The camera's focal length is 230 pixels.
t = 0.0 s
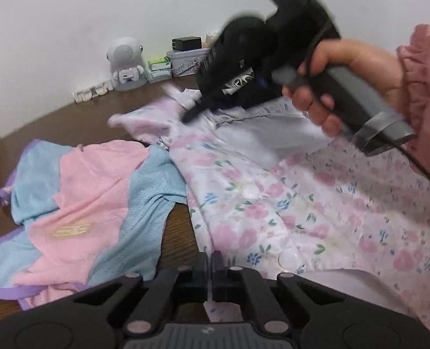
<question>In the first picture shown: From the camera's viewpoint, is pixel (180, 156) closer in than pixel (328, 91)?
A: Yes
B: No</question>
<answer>B</answer>
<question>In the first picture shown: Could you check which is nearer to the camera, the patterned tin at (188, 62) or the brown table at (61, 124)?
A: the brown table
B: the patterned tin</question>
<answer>A</answer>
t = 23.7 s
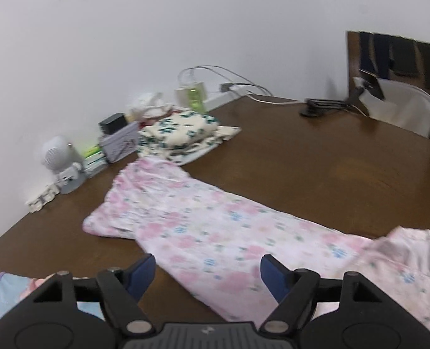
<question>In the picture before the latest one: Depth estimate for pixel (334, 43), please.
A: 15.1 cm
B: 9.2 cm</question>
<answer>A</answer>
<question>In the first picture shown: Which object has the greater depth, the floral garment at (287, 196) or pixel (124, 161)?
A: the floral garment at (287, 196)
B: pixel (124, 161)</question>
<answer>B</answer>
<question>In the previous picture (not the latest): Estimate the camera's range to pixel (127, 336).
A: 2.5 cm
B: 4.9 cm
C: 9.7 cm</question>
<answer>B</answer>
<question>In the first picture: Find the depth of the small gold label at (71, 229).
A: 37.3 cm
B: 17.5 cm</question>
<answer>B</answer>
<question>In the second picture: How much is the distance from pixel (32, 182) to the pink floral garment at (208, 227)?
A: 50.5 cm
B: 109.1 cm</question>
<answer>A</answer>
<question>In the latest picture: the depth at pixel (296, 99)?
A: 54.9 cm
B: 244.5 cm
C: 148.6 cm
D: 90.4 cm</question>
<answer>D</answer>
